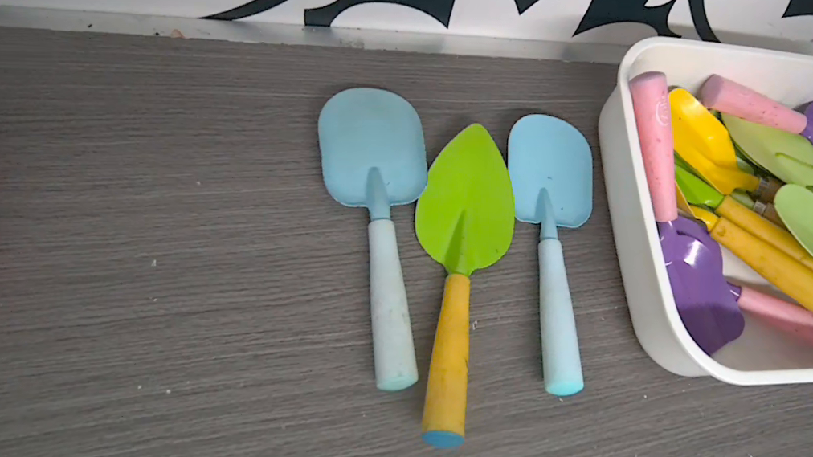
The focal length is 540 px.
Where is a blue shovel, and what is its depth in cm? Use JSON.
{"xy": [369, 124], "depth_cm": 38.7}
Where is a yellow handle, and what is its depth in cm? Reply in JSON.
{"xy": [450, 348], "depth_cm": 33.3}
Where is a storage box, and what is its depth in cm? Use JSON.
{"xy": [653, 315], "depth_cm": 36.4}
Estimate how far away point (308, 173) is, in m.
0.377
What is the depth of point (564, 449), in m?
0.360
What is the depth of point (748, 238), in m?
0.411
